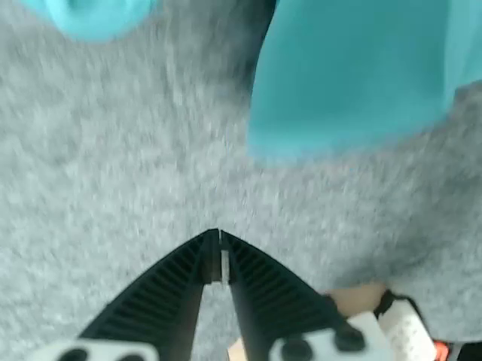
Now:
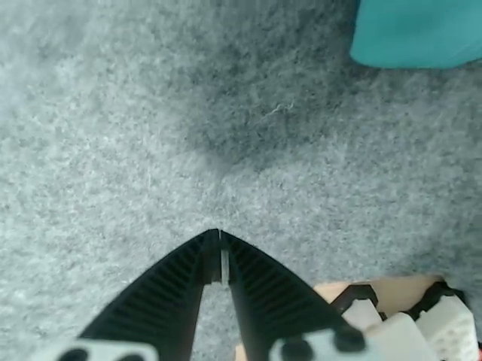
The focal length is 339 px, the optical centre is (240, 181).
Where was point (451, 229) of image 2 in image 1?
[381, 247]
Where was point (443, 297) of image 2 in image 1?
[394, 301]
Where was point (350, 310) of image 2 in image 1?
hidden
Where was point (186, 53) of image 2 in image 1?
[152, 149]
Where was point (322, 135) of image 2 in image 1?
[259, 189]
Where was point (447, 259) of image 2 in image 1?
[384, 272]
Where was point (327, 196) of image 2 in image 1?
[273, 231]
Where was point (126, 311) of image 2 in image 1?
on the gripper
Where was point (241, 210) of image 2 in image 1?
hidden
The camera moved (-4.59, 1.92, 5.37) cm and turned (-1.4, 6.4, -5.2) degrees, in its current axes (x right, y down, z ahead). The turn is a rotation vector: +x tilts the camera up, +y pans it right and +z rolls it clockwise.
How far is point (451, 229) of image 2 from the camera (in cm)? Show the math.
Same point in image 1: (381, 247)
Lens distortion: small
With the camera's turn undone = (381, 247) rotated by (1.4, -6.4, 5.2) degrees = (332, 246)
Parallax in x = 332 - 451 = -119 px
Pixels from centre = 332 - 240 = 92 px
Depth = (focal length · move right - pixels from centre · move ahead) / parallax = (339 · (-4.59) - 92 · 5.37) / (-119) = (-1556.01 - 494.04) / (-119) = -2050.05 / (-119) = 17.2 cm
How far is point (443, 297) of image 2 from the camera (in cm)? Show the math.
Same point in image 1: (394, 301)
Lens distortion: small
With the camera's turn undone = (394, 301) rotated by (1.4, -6.4, 5.2) degrees = (339, 298)
Parallax in x = 339 - 443 = -104 px
Pixels from centre = 339 - 240 = 99 px
Depth = (focal length · move right - pixels from centre · move ahead) / parallax = (339 · (-4.59) - 99 · 5.37) / (-104) = (-1556.01 - 531.63) / (-104) = -2087.64 / (-104) = 20.1 cm
